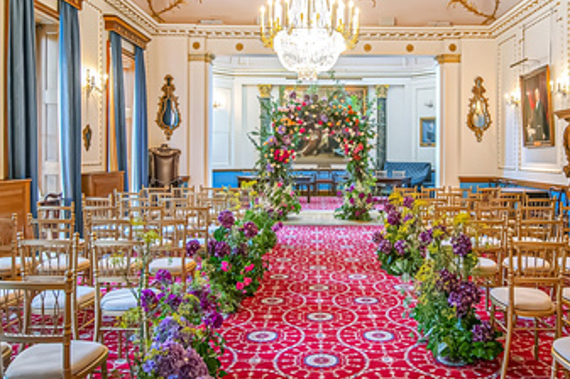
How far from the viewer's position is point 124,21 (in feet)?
33.2

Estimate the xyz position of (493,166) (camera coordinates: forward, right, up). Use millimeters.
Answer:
(11935, 4959, 559)

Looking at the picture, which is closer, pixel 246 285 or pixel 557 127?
pixel 246 285

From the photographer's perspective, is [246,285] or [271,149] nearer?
[246,285]

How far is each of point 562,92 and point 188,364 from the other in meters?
7.92

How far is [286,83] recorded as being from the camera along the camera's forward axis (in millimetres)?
17861

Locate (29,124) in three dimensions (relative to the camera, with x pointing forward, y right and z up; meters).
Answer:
(6.68, -3.24, 0.85)

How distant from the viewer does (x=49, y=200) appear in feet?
23.7

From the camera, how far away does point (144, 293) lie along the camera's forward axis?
113 inches

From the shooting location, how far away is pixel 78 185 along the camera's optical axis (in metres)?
7.98

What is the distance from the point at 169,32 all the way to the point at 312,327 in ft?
31.3

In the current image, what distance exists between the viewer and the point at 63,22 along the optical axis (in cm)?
778

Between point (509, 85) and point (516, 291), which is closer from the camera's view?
point (516, 291)

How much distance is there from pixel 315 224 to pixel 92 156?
4.57 meters

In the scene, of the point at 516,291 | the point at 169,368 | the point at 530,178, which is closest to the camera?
the point at 169,368

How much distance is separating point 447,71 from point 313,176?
6215mm

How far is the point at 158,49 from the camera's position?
12.3m

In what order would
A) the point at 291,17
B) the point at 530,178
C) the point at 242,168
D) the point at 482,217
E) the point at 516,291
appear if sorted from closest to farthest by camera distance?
1. the point at 516,291
2. the point at 482,217
3. the point at 291,17
4. the point at 530,178
5. the point at 242,168

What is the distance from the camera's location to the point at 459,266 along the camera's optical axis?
4072 mm

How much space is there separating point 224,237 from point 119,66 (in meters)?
5.84

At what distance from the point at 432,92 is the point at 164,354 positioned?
642 inches

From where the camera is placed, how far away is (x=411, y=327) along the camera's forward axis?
4626mm

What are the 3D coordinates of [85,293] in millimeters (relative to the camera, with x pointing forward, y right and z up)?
(3909, -1440, -740)
